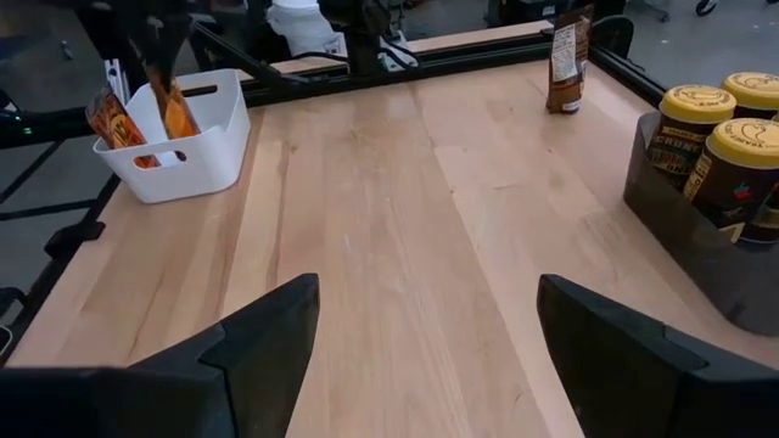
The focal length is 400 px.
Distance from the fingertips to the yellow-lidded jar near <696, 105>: 318mm.
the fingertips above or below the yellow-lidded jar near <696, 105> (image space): Below.
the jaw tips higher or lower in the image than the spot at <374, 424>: Higher.
